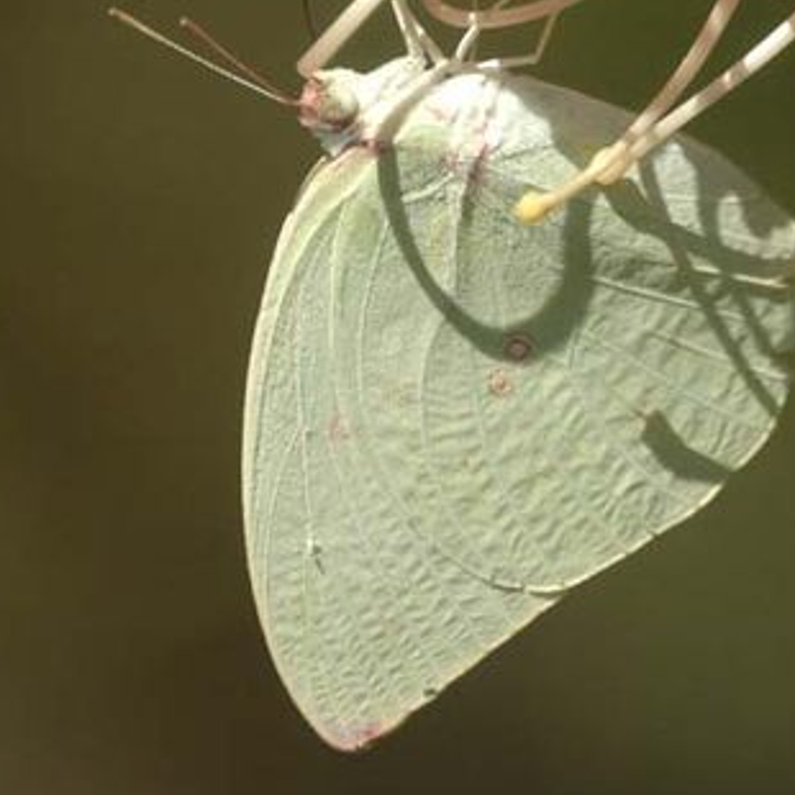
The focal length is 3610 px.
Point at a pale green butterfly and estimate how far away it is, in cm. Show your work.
Location: (488, 375)
Endpoints: (293, 698), (627, 114)
Apparent span = sqrt((627 - 293)**2 + (698 - 114)**2) = 673 px
Physical span ~ 3.3 cm
Depth = focal length * physical span / apparent span = 3610 * 3.3 / 673 = 17.7 cm
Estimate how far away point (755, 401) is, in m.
0.172
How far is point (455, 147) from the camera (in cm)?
17.5
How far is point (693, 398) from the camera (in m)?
0.174
